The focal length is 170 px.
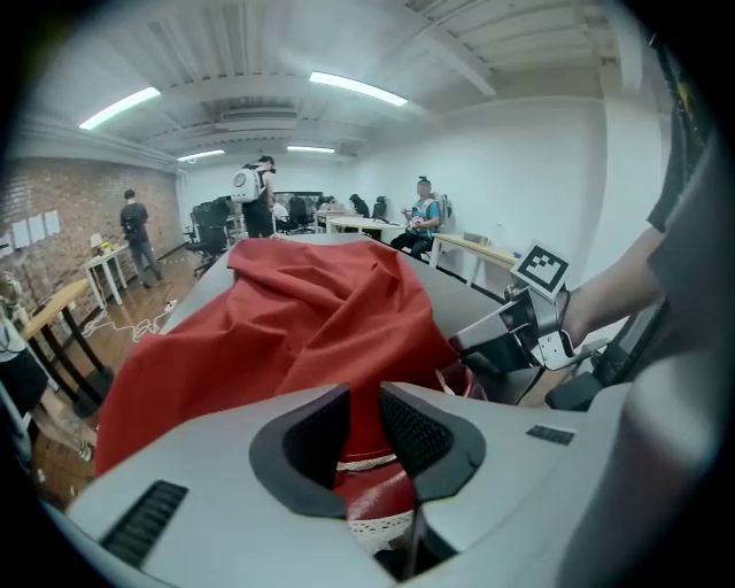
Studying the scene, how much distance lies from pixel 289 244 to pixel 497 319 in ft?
2.040

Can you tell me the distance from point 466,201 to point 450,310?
2541mm

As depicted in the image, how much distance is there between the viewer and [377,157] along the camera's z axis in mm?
3604

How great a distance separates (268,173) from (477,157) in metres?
2.688

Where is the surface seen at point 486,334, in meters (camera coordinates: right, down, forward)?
(0.152, 0.054, 0.191)

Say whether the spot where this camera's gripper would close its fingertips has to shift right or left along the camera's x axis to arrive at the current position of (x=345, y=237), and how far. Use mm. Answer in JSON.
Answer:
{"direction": "left", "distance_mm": 140}

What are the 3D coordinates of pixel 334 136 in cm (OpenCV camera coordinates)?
(-77.5, -384.4, 337.8)

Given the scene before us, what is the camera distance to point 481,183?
6.094ft

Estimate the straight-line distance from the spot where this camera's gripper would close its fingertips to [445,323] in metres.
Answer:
0.278

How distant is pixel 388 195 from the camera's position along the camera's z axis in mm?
3636

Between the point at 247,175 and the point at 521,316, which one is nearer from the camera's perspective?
the point at 521,316

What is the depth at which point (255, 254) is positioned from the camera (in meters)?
0.527

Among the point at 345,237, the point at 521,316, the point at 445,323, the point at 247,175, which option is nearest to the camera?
the point at 521,316

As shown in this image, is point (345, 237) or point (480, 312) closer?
point (480, 312)

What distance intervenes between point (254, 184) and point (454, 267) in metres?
2.939

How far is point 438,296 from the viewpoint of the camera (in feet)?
1.460

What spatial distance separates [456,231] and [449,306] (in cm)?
254.1

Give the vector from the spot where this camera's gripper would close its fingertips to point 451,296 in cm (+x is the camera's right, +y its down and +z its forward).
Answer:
(22.6, -4.0, 33.7)

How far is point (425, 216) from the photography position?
2.072 m

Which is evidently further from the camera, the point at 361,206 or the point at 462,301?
the point at 361,206

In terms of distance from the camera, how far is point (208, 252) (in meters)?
2.211

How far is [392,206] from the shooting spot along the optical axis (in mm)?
3613

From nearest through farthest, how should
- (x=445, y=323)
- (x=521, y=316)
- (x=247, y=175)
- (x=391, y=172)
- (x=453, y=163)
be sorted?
(x=521, y=316), (x=445, y=323), (x=247, y=175), (x=453, y=163), (x=391, y=172)

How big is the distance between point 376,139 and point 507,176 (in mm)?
3343

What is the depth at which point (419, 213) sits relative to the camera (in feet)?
7.006

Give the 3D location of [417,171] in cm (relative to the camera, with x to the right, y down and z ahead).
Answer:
(93.6, -220.8, 273.8)
